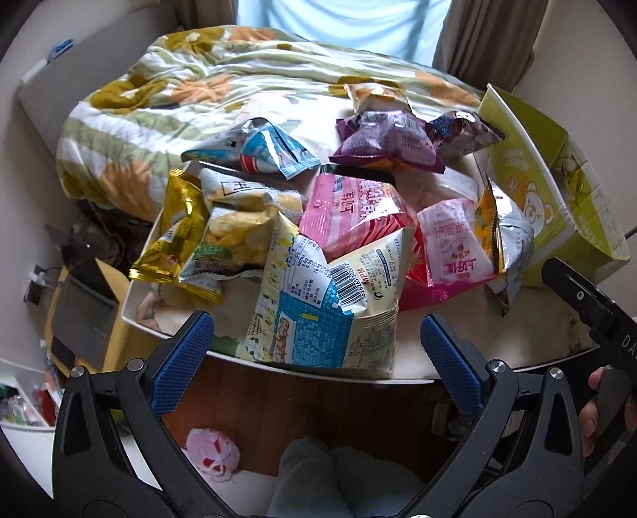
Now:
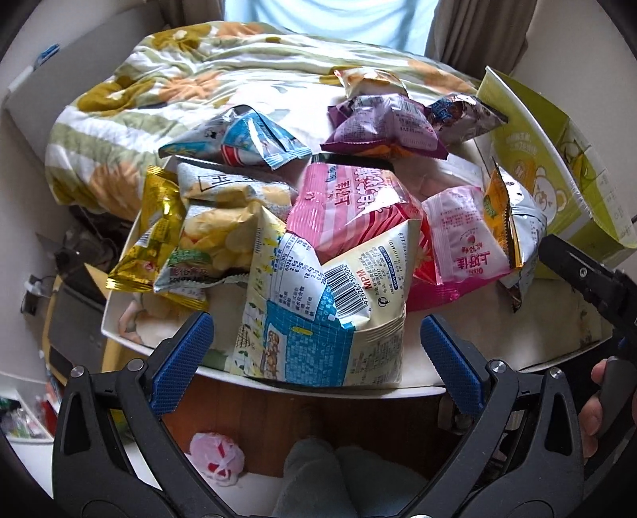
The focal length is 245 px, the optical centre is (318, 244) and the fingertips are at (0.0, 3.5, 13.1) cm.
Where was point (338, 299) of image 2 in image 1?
[341, 291]
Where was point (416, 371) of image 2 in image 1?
[408, 364]
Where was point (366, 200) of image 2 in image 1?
[368, 210]
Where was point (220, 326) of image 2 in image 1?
[233, 318]
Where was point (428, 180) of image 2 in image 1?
[425, 192]
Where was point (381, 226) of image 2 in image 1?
[380, 232]
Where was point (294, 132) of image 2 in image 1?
[305, 143]
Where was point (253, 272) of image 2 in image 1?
[267, 268]
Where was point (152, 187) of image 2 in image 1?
[175, 188]
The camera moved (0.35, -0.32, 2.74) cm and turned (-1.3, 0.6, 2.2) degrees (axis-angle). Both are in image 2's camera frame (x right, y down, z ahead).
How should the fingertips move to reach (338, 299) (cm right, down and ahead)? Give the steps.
Match in image 1: (341, 291)
Lens distortion: small
Without the rotation = (341, 291) rotated by (1.3, -0.6, -2.2) degrees = (340, 284)
Disparity in y = 284 − 299 = -15 px
Pixels from centre = 284 − 244 = 40 px
Depth = (focal length × move down − pixels from centre × move ahead) / disparity = (245 × (-0.32) − 40 × 2.74) / (-15) = (-78.4 − 109.6) / (-15) = -188 / (-15) = 12.5 cm
Right of the camera = (x − centre x) × depth / focal length = (338 − 318) × 12.5 / 245 = 1.0 cm
Down from the camera = (y − centre y) × depth / focal length = (299 − 244) × 12.5 / 245 = 2.8 cm
Offset = (right, down, depth) − fingertips = (1.0, 2.8, 12.5) − (0.0, 3.5, 13.1) = (1.0, -0.7, -0.6) cm
Between the fingers? yes
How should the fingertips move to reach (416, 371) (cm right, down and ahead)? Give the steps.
Match in image 1: (408, 364)
Lens distortion: too large to triangulate
Depth by eye ≈ 17.0 cm
Right of the camera ≈ 8.0 cm
Down from the camera ≈ 10.4 cm
Offset = (right, down, depth) − fingertips = (8.0, 10.4, 17.0) − (0.0, 3.5, 13.1) = (8.0, 6.9, 3.9) cm
Between the fingers? no
